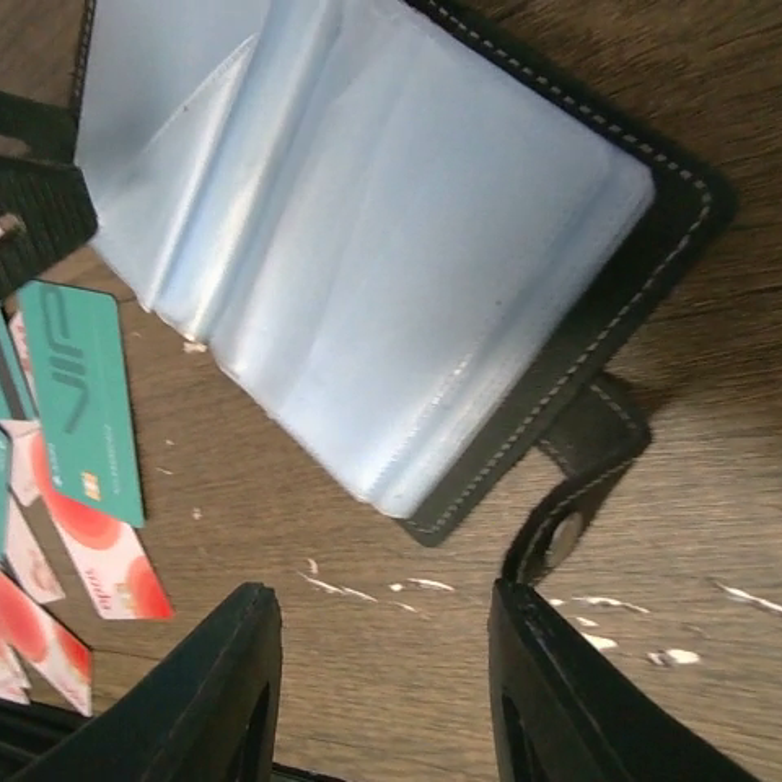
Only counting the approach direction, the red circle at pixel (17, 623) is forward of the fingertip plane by 17 centimetres.
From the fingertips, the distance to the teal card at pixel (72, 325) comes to 17 centimetres.
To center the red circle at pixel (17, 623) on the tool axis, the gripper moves 19 centimetres left and 17 centimetres down.
